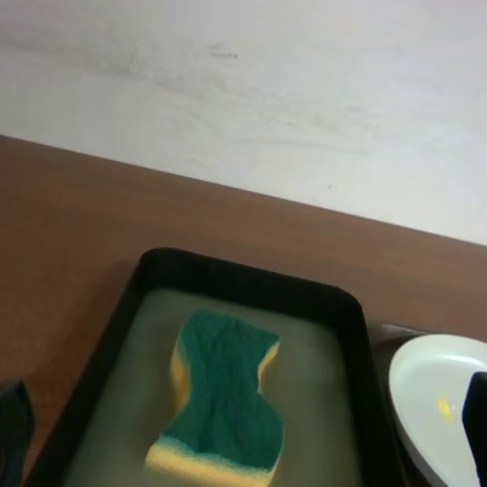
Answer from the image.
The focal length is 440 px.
**Question:** Give the straight-line distance between the sponge at pixel (221, 398) and the tool tip. In m, please. Round it.
**Answer:** 0.18 meters

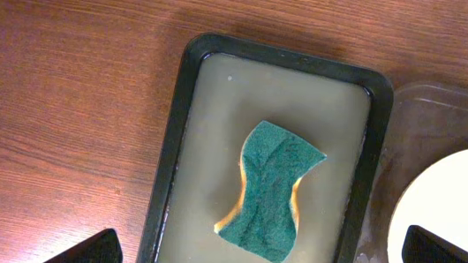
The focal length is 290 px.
**Question:** Give the straight-line distance between the green sponge and the tool tip. In m, please. Round it.
**Answer:** 0.17 meters

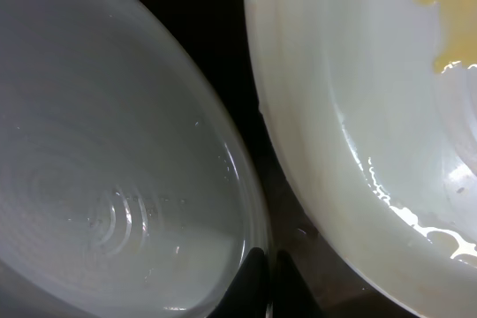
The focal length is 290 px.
**Question:** Give the straight-line distance between the clean-looking plate at pixel (103, 177) and the tool tip. In m, please. Round it.
**Answer:** 0.07 meters

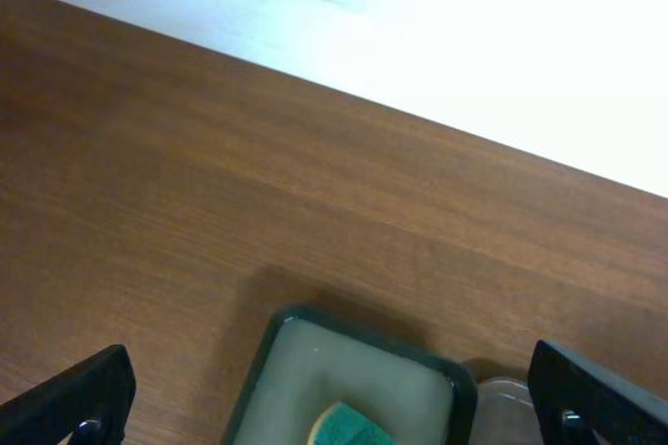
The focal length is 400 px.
**Question:** Give the straight-line distance between the green tray at pixel (296, 324) and the tool tip. In m, please. Round it.
**Answer:** 0.29 meters

